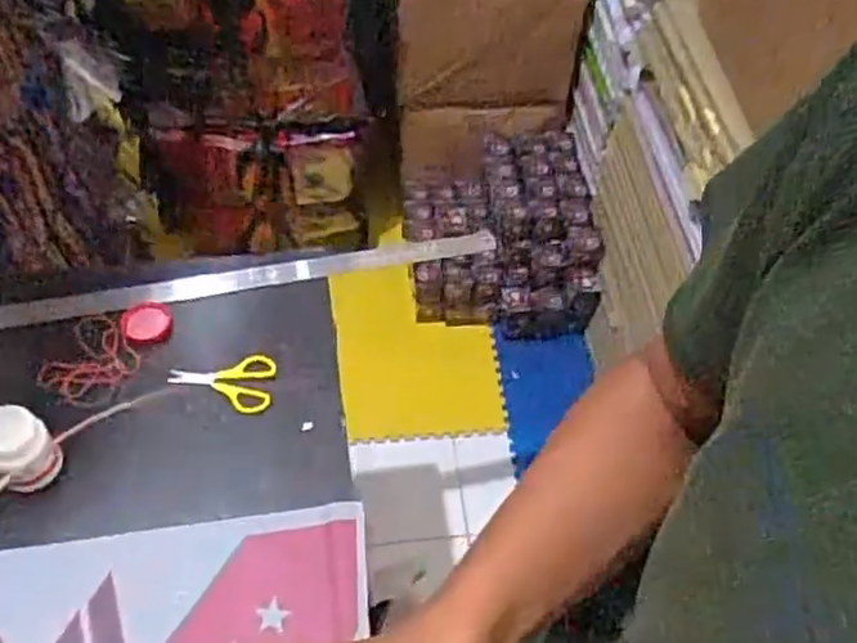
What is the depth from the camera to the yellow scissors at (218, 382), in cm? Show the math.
Edges: (168, 382), (275, 362)
True size parallel to the image plane ≈ 12.0 cm
Apparent size = √((275 - 168)² + (382 - 362)²) = 109 px
Focal length ≈ 810 px
Depth = focal length × true size / apparent size = 810 × 12.0 / 109 = 89.2 cm
